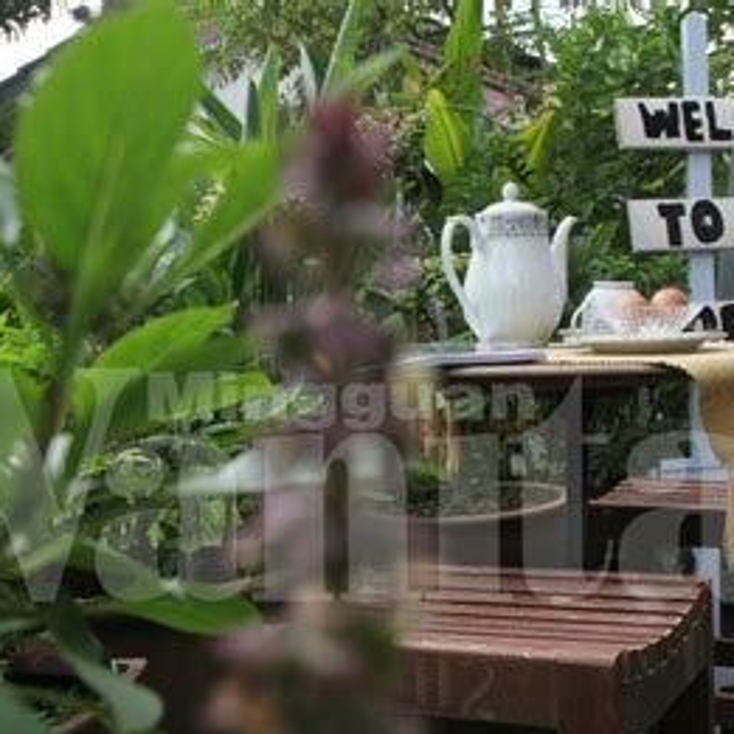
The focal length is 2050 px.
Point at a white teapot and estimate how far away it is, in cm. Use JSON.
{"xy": [510, 271], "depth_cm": 304.5}
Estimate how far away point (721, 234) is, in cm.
376.2
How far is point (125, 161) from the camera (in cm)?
139.9
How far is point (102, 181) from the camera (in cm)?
140.2
